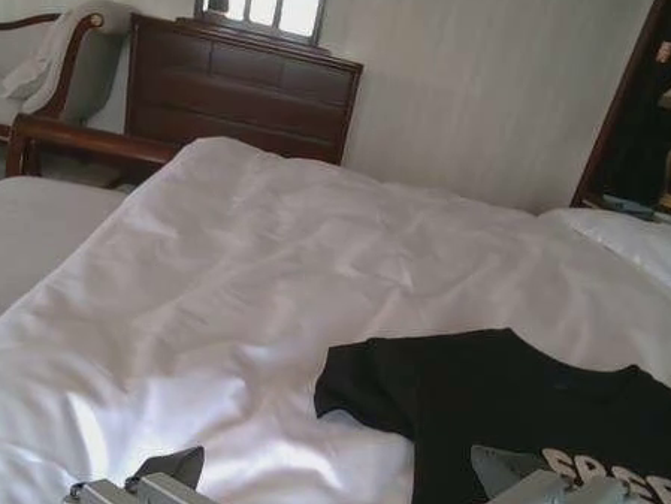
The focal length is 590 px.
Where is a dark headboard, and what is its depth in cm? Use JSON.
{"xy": [203, 80], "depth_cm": 296.5}
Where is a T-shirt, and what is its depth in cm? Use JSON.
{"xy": [465, 394], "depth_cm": 60.7}
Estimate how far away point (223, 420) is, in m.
0.515
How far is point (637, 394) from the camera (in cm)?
72.3
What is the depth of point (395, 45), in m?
3.347
